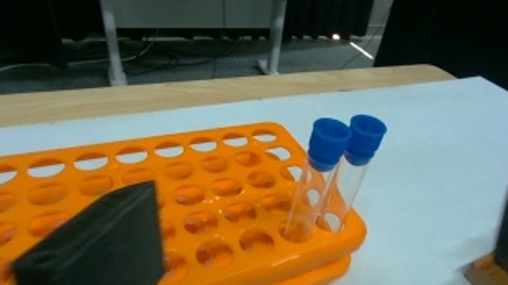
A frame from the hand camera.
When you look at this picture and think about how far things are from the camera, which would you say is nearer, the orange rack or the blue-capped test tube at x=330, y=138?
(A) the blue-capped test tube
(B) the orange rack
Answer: A
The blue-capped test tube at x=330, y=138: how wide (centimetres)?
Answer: 1.4 cm
